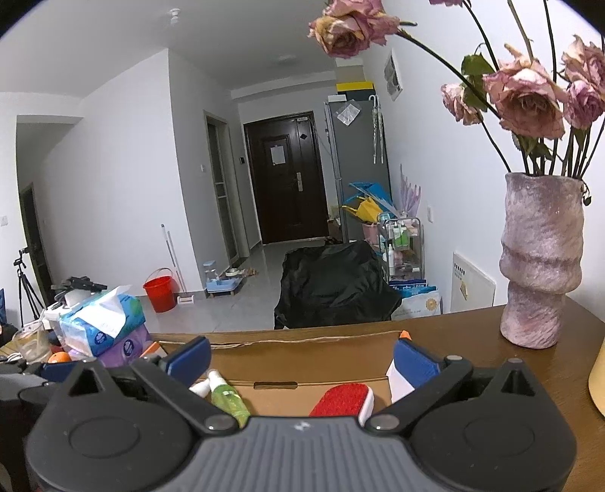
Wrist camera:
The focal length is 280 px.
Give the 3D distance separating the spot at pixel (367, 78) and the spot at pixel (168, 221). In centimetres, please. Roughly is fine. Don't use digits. Two hundred seventy-three centimetres
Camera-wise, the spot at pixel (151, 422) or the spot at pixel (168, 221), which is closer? The spot at pixel (151, 422)
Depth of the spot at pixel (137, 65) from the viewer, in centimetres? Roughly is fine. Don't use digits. One hundred ninety-nine centimetres
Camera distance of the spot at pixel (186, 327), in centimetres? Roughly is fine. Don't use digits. Two hundred nineteen centimetres
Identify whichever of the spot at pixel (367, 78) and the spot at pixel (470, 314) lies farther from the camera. The spot at pixel (367, 78)
